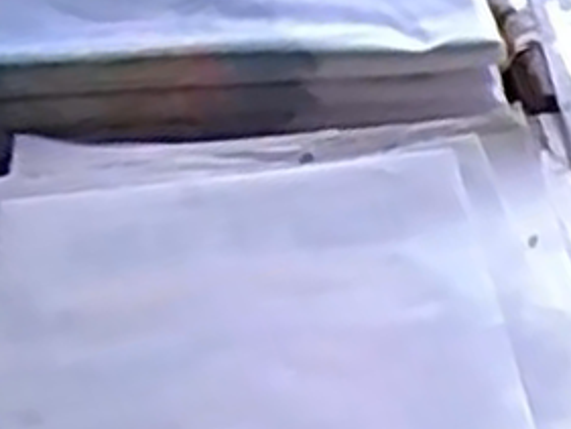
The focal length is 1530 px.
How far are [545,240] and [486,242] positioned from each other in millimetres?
38

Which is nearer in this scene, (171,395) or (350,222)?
(171,395)

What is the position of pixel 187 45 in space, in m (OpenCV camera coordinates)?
(-0.072, -0.126, 1.166)

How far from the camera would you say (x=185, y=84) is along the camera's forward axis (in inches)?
44.60

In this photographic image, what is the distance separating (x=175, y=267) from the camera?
3.249ft

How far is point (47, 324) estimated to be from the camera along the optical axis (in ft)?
3.12

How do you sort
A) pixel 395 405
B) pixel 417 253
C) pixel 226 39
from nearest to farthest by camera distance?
1. pixel 395 405
2. pixel 417 253
3. pixel 226 39

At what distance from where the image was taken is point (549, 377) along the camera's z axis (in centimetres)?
87.9

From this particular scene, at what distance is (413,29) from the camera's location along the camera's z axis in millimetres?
1142

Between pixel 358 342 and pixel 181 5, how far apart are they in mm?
386

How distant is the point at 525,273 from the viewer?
3.136 feet

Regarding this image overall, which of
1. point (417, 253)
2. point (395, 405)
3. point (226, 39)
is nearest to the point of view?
point (395, 405)

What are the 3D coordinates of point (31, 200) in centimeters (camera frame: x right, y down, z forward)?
(-16.9, -0.9, 104.9)

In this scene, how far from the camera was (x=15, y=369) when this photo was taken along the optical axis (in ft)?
3.04

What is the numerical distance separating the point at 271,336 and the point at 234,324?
0.082 ft

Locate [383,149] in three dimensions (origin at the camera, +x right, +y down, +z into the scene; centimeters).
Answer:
(6.7, -4.5, 105.8)

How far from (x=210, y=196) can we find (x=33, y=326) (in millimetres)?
156

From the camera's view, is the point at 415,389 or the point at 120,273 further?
the point at 120,273

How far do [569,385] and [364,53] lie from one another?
1.145 ft

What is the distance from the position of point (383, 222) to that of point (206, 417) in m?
0.20

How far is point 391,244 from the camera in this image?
992mm

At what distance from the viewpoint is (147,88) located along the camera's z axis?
1.13m
